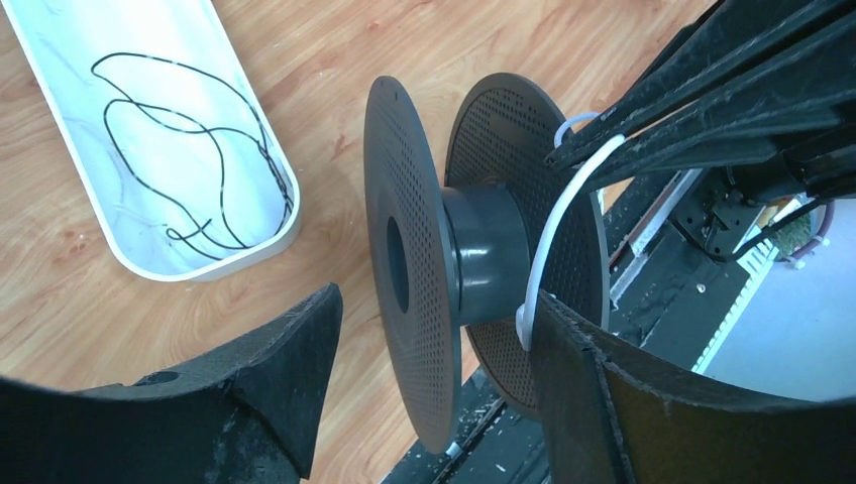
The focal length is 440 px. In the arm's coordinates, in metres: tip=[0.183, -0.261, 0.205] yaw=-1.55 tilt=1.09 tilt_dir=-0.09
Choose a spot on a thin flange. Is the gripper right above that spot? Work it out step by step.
Thin flange: at (408, 226)
Spot straight below the gripper: (417, 301)
Offset right in the picture ~ -0.004 m
Offset up in the picture ~ 0.031 m
Picture right, in the arm's axes = (cos(yaw), sin(yaw)) = (cos(-1.55), sin(-1.55)) = (0.021, -1.000)
Picture up, in the arm's axes = (-sin(yaw), cos(yaw)) = (1.000, 0.021)
Move = offset right * picture right + offset up * picture up = -0.004 * (0.021, -1.000) + 0.031 * (1.000, 0.021) = (0.031, 0.005) m
New position = tip + move = (0.183, -0.261) + (0.031, 0.005) = (0.214, -0.256) m
Length of the move = sqrt(0.031**2 + 0.005**2) = 0.031 m
Lined up (within 0.02 m)? 0.031 >= 0.02, so no
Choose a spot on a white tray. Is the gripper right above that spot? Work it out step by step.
White tray: at (73, 30)
Spot straight below the gripper: (417, 301)
Offset right in the picture ~ -0.222 m
Offset up in the picture ~ 0.192 m
Picture right, in the arm's axes = (cos(yaw), sin(yaw)) = (cos(-1.55), sin(-1.55)) = (0.021, -1.000)
Picture up, in the arm's axes = (-sin(yaw), cos(yaw)) = (1.000, 0.021)
Move = offset right * picture right + offset up * picture up = -0.222 * (0.021, -1.000) + 0.192 * (1.000, 0.021) = (0.187, 0.226) m
New position = tip + move = (0.183, -0.261) + (0.187, 0.226) = (0.370, -0.035) m
Length of the move = sqrt(0.187**2 + 0.226**2) = 0.293 m
Lined up (within 0.02 m)? 0.293 >= 0.02, so no
